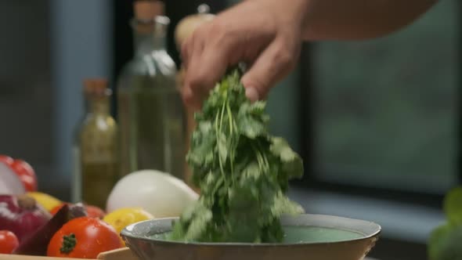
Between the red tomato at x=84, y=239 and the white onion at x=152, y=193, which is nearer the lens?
the red tomato
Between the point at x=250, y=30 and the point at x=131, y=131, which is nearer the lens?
the point at x=250, y=30
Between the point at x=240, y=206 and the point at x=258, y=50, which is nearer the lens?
the point at x=240, y=206
